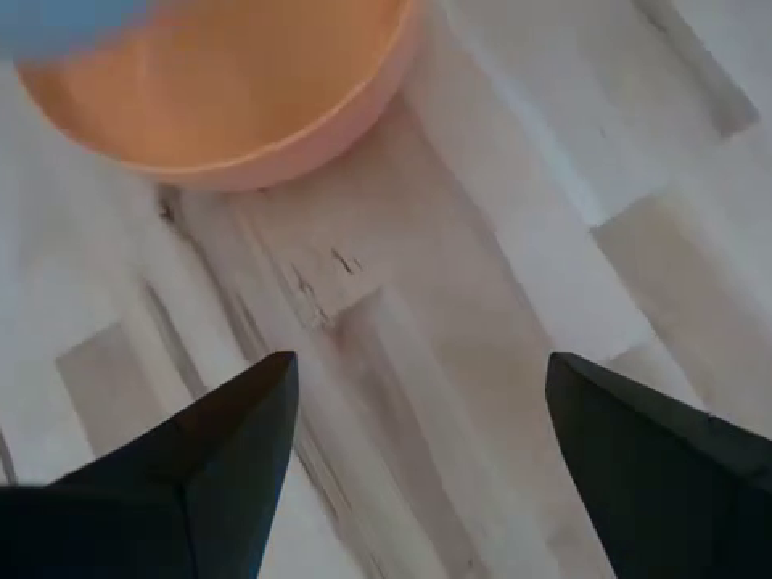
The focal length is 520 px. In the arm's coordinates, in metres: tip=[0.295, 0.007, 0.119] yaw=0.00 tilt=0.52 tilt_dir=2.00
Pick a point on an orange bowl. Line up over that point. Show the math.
Orange bowl: pixel (217, 97)
Spot straight below the gripper: (466, 362)
Error right in the image: about -0.122 m
Error up in the image: about 0.133 m
Image right, in the arm's axes = (cos(yaw), sin(yaw)) = (cos(0.00), sin(0.00)) = (1.000, 0.000)
Image up, in the arm's axes = (-sin(yaw), cos(yaw)) = (0.000, 1.000)
Move = error right * image right + error up * image up = -0.122 * (1.000, 0.000) + 0.133 * (0.000, 1.000) = (-0.122, 0.133) m
Target = tip + move = (0.295, 0.007) + (-0.122, 0.133) = (0.173, 0.140) m
Distance to move = sqrt((-0.122)^2 + 0.133^2) = 0.180 m
Lined up before the move (within 0.02 m)? 0.180 >= 0.02, so no
